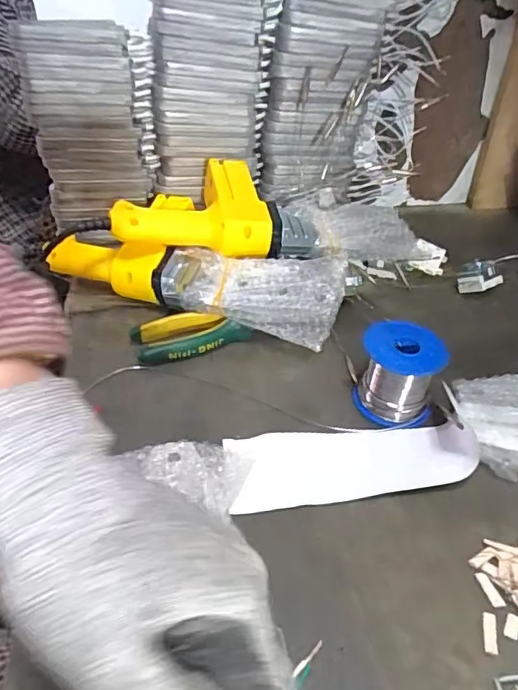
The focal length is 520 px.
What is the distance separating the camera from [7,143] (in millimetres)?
811

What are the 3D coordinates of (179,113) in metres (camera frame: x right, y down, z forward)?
(-0.084, -0.245, 0.553)

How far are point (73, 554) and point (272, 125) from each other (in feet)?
1.70

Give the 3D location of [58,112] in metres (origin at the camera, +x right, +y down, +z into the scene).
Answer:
(-0.207, -0.241, 0.540)

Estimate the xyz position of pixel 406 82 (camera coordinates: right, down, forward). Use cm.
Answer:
(17.5, -31.1, 61.7)

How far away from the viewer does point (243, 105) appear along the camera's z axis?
55.8 cm

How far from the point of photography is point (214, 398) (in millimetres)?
429

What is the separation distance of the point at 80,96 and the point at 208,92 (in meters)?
0.13

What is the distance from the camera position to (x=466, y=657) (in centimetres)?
28.7

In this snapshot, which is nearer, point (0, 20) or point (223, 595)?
point (223, 595)

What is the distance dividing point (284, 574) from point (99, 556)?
18.3cm

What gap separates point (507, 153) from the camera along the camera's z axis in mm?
679

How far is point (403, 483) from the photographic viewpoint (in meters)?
0.37

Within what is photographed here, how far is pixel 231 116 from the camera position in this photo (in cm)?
56.1

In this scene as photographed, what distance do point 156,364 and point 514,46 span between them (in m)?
0.55

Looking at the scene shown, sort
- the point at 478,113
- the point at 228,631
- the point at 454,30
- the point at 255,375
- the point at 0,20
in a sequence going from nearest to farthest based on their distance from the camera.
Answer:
the point at 228,631
the point at 255,375
the point at 454,30
the point at 478,113
the point at 0,20

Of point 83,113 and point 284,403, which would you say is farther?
point 83,113

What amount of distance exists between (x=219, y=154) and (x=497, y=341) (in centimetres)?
35.4

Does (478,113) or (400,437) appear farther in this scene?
(478,113)

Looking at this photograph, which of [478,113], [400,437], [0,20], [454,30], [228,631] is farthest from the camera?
[0,20]

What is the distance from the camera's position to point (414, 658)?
11.25 inches

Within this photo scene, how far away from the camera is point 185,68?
1.763 feet

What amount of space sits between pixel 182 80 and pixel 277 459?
40.3cm
